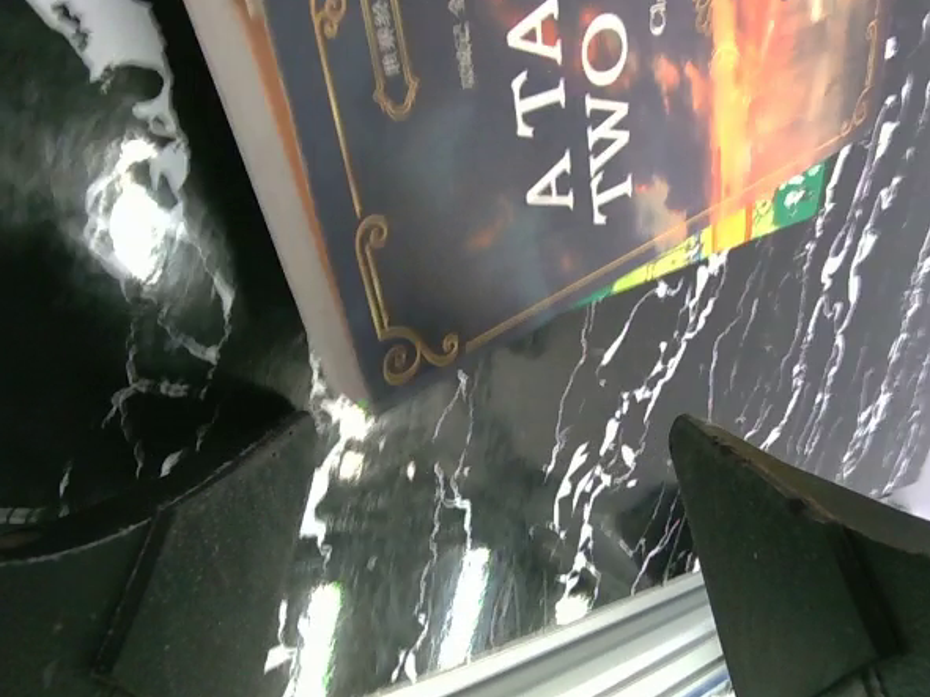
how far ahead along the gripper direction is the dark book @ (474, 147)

~0.016 metres

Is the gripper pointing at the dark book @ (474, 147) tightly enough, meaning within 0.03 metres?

no

